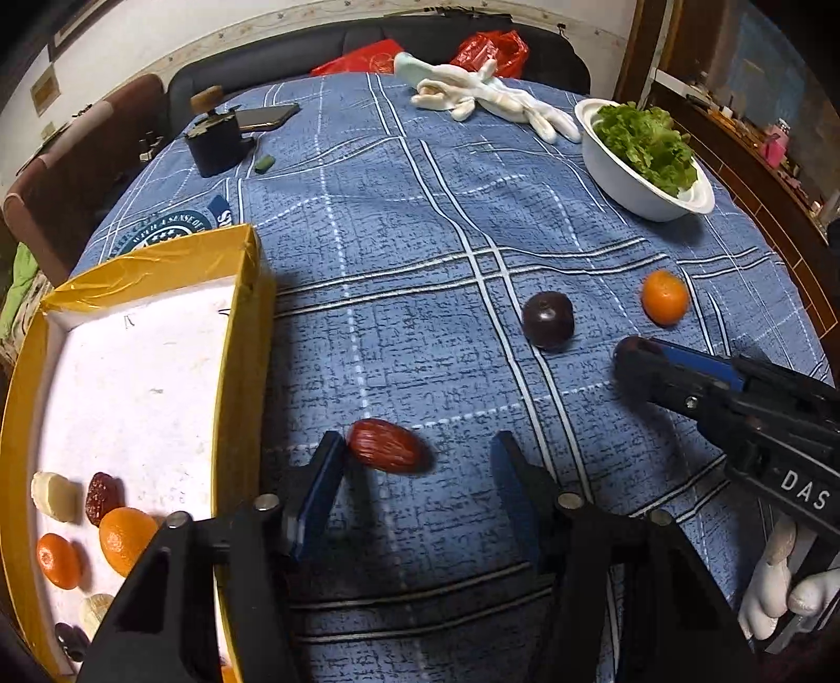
the wrinkled red date at <387, 445> span across	19 millimeters
camera depth of the yellow box at <247, 326>	121 millimeters
the phone at <268, 116> depth (from camera)	292 millimeters
